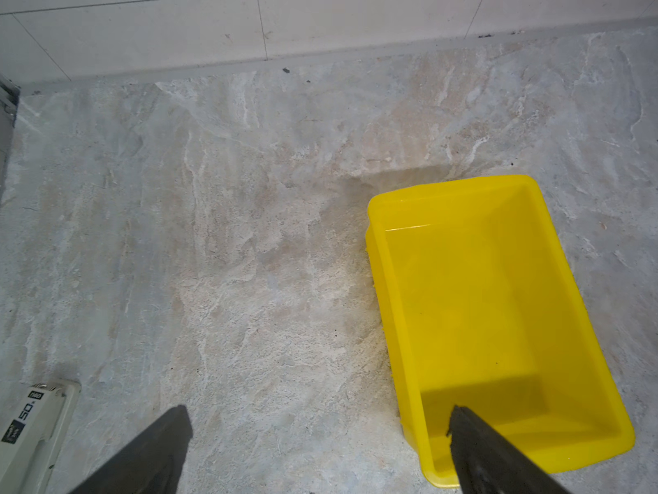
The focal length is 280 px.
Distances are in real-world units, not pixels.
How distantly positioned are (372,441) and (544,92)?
508 millimetres

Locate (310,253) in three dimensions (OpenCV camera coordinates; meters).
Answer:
(-0.023, 0.009, 0.335)

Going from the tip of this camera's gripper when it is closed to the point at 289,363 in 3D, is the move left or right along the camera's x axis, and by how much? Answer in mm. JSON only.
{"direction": "left", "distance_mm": 40}

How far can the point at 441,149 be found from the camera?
391 millimetres

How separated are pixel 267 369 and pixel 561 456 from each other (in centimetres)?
26.8

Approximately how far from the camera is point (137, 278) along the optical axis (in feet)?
1.03

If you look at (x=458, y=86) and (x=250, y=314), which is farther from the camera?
(x=458, y=86)

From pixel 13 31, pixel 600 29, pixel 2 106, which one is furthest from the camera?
pixel 600 29

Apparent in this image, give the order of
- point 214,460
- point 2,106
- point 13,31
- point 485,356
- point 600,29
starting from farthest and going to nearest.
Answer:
point 600,29, point 2,106, point 13,31, point 485,356, point 214,460

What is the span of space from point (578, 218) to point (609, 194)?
0.197 feet

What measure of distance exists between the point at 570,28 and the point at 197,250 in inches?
25.71

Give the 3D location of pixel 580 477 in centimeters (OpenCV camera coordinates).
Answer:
(25.7, 21.9, 27.9)

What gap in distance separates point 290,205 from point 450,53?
34.0 cm

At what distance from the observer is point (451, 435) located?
0.08 metres

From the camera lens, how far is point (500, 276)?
1.103 feet

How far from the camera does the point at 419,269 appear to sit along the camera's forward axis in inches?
13.11

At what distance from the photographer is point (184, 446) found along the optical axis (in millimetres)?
87

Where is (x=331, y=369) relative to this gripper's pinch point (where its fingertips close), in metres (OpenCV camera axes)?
(0.006, 0.071, 0.206)

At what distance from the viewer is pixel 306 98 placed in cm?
40.7

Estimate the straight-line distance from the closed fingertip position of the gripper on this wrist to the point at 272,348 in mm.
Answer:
224

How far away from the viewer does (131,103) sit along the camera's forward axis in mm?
390

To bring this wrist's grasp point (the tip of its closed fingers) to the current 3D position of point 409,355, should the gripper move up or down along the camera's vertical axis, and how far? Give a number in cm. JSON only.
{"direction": "down", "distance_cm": 3.2}

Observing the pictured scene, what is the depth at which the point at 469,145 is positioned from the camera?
1.296 ft

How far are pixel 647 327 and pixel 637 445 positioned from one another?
122 mm

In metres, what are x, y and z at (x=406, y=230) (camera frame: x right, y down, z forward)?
(0.095, -0.017, 0.346)

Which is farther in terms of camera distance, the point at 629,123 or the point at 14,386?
the point at 629,123
